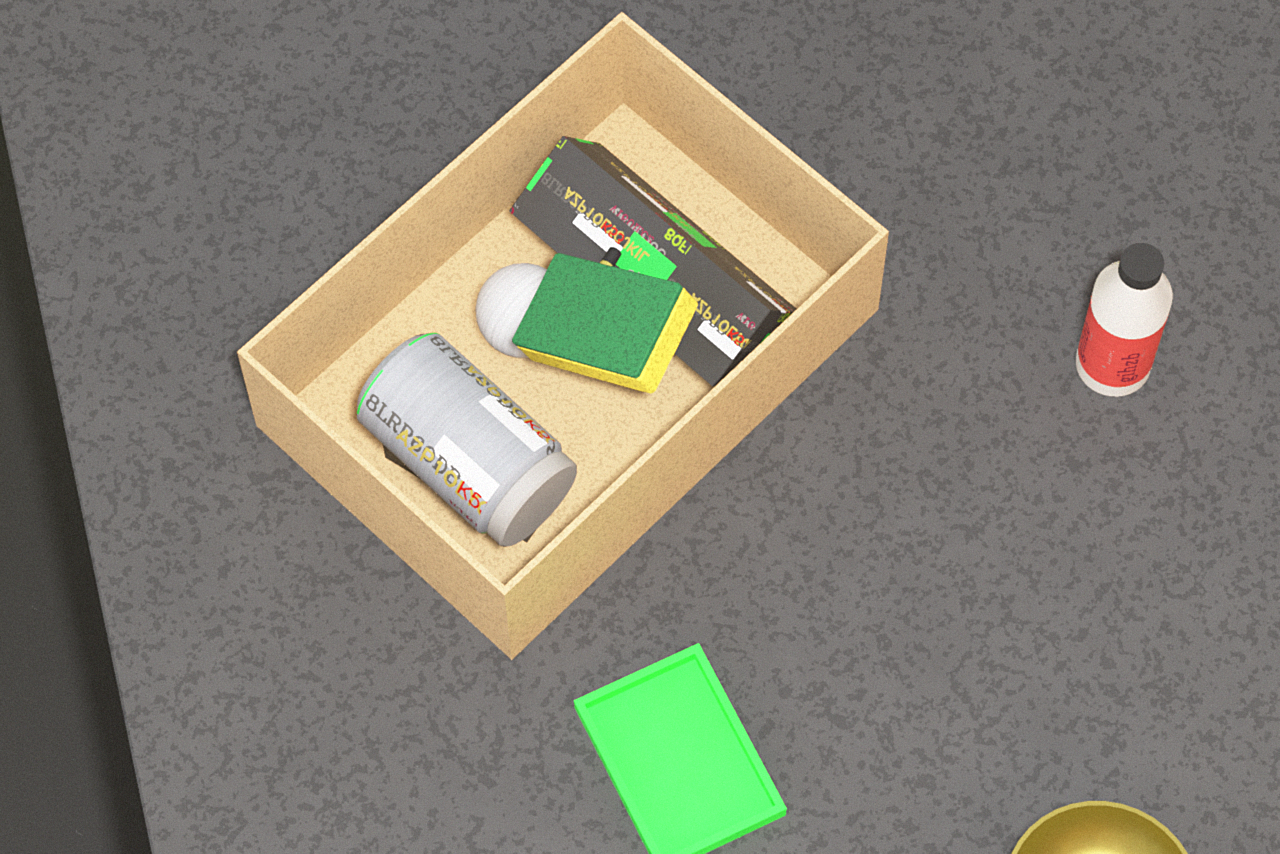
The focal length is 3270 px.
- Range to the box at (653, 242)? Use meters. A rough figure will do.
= 2.3
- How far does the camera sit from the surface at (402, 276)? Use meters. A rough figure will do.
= 2.4
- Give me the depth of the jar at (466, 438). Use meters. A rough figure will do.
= 2.2
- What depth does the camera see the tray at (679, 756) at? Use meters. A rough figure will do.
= 2.2
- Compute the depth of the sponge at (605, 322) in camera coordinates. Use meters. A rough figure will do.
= 2.2
